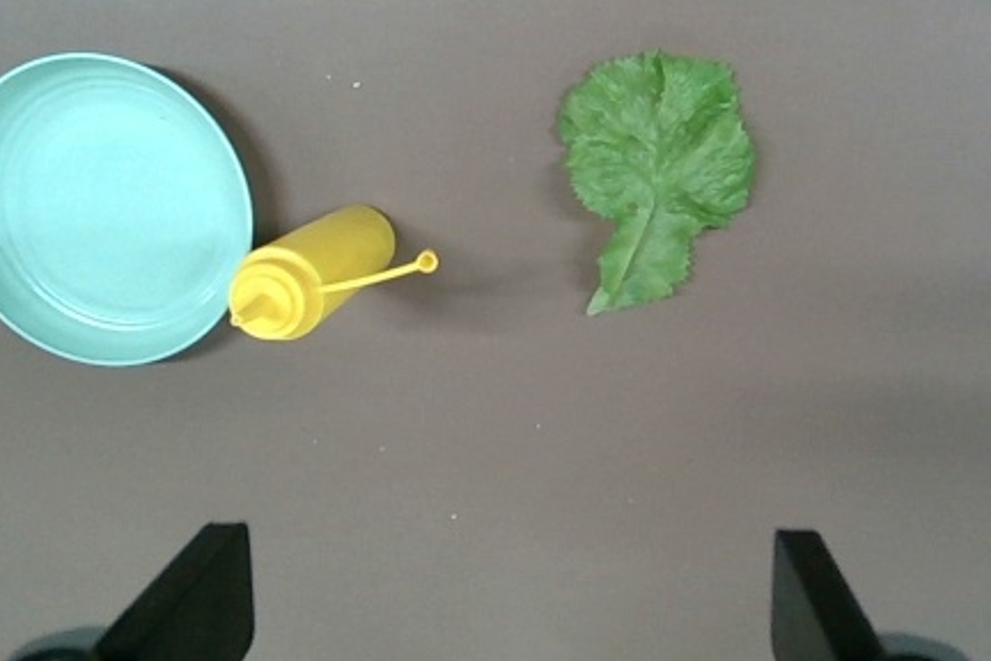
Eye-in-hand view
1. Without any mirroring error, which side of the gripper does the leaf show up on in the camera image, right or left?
right
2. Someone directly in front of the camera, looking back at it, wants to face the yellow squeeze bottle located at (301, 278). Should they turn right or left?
right
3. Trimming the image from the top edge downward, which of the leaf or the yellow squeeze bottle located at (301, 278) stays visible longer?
the yellow squeeze bottle
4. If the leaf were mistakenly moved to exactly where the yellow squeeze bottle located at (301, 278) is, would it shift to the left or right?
left
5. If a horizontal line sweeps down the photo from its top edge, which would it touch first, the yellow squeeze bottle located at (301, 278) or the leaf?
the leaf
